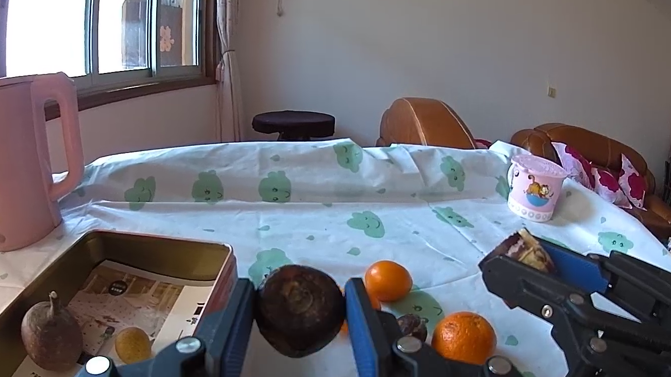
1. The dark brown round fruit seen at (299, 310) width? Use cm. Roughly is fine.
4 cm
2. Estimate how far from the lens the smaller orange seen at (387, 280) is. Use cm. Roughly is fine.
23 cm
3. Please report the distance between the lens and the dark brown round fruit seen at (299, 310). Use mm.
110 mm
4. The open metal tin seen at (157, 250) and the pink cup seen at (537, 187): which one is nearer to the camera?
the open metal tin
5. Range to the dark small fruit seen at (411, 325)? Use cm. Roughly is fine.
18 cm
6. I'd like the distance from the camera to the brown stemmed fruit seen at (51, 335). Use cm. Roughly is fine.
13 cm
